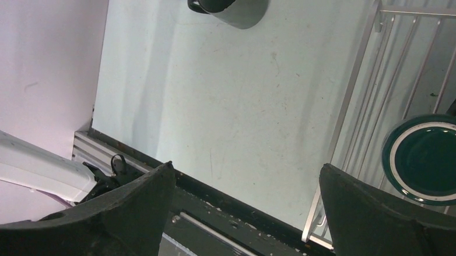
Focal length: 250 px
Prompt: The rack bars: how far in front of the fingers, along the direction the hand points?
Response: 20cm

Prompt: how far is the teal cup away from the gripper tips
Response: 18cm

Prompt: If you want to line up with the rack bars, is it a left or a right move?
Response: Right

